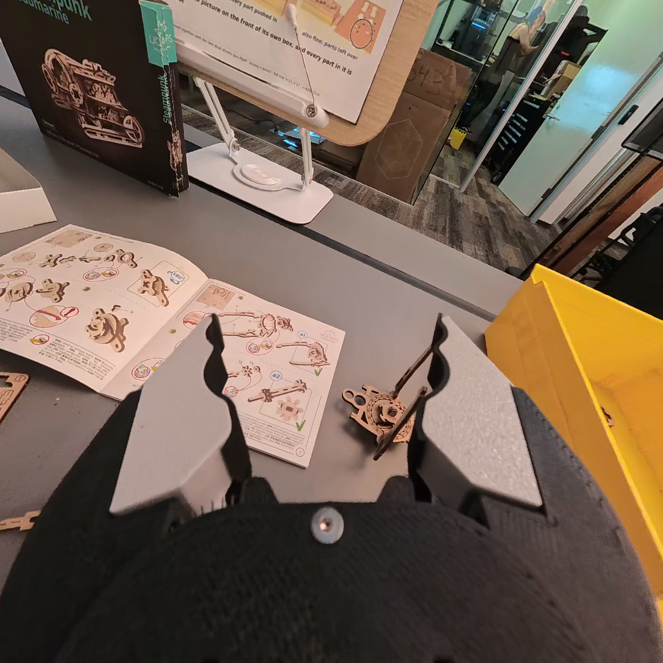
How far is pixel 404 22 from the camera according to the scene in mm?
270

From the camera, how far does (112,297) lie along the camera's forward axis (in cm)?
22.5

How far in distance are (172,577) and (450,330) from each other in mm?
107

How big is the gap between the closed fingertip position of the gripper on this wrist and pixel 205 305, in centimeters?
16.2

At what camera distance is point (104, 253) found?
25.4 centimetres

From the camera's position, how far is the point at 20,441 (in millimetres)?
164

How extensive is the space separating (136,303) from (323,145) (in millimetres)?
2959

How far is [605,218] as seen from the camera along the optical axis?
198.4 centimetres

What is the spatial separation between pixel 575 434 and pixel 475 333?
197 mm

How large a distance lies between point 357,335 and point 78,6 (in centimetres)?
39.7

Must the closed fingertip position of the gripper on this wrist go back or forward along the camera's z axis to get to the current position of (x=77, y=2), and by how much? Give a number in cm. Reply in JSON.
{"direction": "forward", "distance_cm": 9.6}

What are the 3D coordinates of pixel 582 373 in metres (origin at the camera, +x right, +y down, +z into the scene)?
(0.179, 0.030, 0.198)

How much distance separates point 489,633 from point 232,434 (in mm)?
60

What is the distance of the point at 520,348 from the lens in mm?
281

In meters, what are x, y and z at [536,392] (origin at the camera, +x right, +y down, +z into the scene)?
(0.174, 0.051, 0.236)

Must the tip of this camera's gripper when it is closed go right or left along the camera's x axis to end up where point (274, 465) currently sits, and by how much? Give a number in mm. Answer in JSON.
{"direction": "left", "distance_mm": 39}

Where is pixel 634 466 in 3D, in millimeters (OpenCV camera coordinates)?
(324, 144, 298)

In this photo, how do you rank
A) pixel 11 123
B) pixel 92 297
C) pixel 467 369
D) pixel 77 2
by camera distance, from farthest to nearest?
pixel 11 123, pixel 77 2, pixel 92 297, pixel 467 369

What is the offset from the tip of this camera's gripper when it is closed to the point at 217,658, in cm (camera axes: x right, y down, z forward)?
(-1.4, 5.7, -11.6)

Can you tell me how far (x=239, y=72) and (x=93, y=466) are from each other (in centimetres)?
38.1

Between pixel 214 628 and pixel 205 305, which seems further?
pixel 205 305

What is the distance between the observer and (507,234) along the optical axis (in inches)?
113.01

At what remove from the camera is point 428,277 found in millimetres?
425

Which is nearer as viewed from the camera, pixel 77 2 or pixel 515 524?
pixel 515 524

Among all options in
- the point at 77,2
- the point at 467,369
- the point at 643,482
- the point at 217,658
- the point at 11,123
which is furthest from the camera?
the point at 11,123

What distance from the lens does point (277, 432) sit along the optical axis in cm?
21.0
